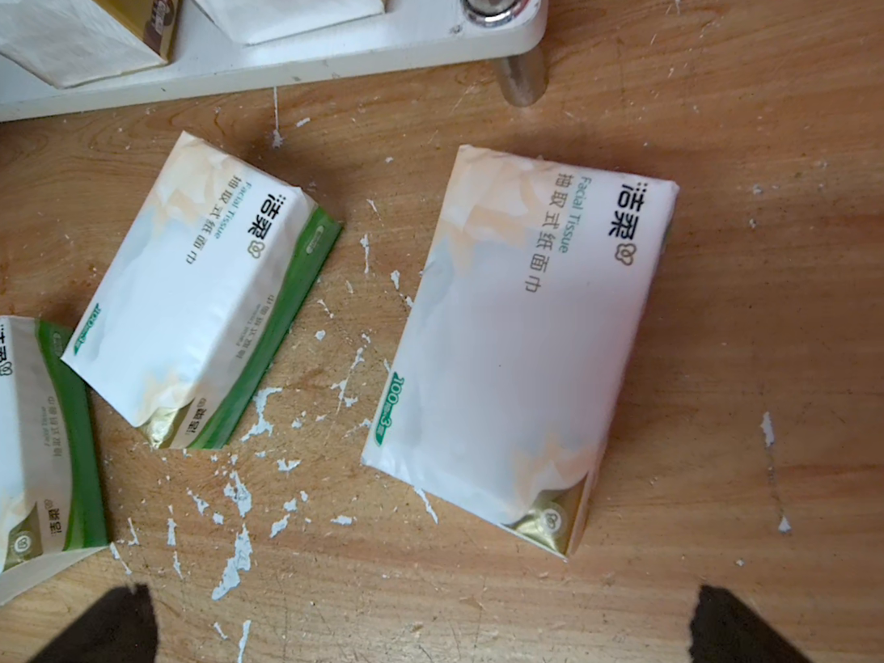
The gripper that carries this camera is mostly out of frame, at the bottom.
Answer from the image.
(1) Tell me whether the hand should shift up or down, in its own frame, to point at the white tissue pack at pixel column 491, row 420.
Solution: down
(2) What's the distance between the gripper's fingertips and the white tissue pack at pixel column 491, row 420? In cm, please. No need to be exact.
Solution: 11 centimeters
